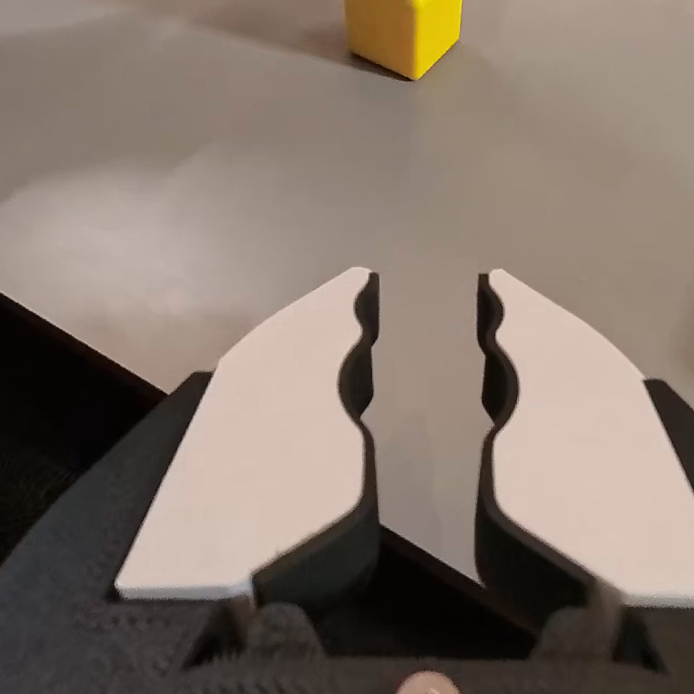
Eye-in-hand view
more distant of the point at (233, 440) / the point at (209, 95): The point at (209, 95)
the point at (615, 103) vs the point at (372, 336) depth delta: 0.126 m
deeper of the point at (65, 411) and the point at (122, 555): The point at (65, 411)
the point at (575, 165) distance from lens: 0.240 m
Distance (the point at (233, 440), the point at (122, 555)): 0.020 m
